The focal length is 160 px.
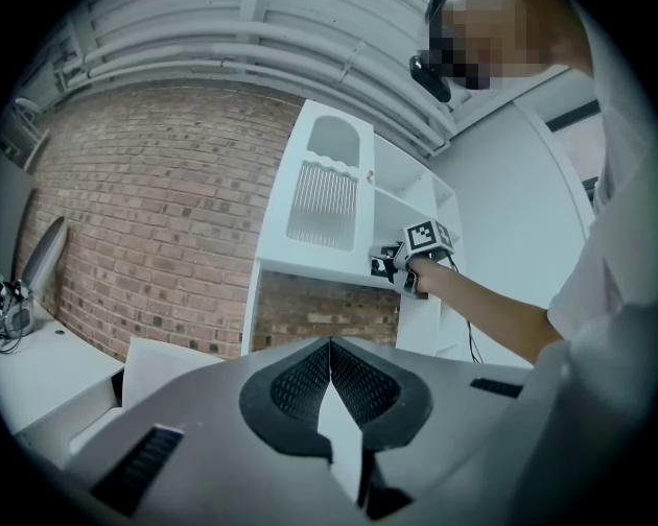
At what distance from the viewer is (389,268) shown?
0.39m

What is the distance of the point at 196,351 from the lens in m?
0.47

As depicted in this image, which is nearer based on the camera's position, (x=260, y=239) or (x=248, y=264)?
(x=260, y=239)

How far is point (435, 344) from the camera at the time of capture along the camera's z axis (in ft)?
1.80

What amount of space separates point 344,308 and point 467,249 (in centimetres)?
105.2

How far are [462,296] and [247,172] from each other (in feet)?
2.95

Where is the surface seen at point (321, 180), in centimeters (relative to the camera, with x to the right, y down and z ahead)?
(-2.3, -24.3, 42.7)

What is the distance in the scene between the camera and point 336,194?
0.44 m

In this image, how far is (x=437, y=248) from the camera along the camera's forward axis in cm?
26.8

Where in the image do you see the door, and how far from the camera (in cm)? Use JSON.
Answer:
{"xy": [325, 196], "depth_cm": 42.6}

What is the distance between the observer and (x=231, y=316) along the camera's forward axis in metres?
0.55

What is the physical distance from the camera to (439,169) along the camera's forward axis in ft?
4.08

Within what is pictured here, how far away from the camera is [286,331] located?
0.63 m

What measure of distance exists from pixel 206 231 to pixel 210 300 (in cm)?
28.3

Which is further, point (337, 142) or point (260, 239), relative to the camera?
point (337, 142)

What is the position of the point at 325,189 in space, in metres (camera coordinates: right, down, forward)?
(-0.011, -0.213, 0.428)

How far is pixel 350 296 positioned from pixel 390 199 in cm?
48.4

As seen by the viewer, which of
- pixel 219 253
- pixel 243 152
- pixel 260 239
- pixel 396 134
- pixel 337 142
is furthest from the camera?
pixel 396 134
